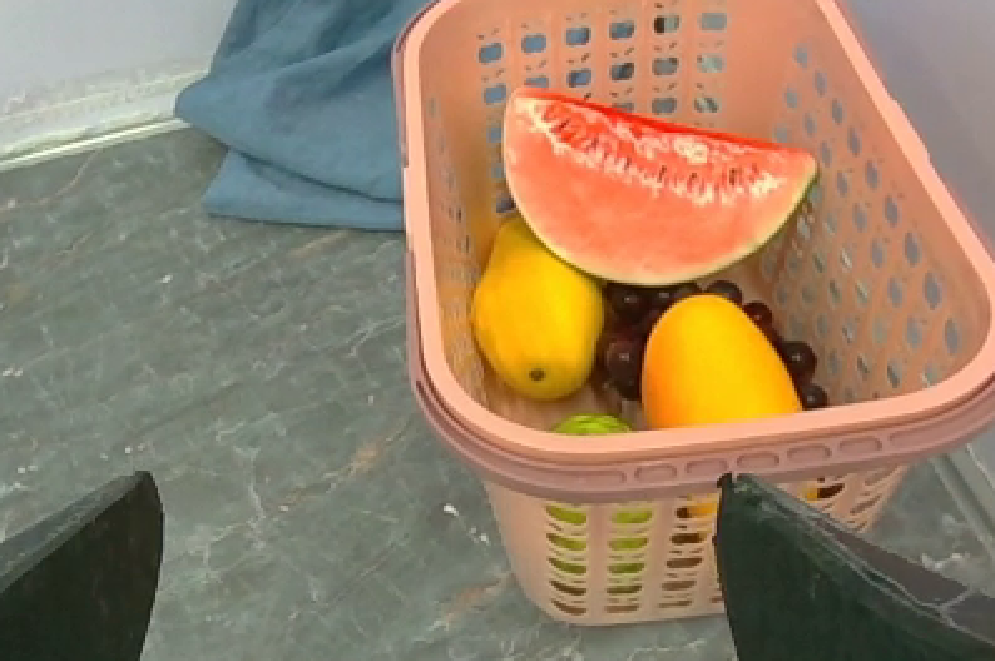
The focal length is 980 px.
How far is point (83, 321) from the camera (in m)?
0.604
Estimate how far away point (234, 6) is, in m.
0.710
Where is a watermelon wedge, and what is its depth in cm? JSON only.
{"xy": [642, 199], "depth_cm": 46.7}
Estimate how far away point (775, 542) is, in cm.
12.2
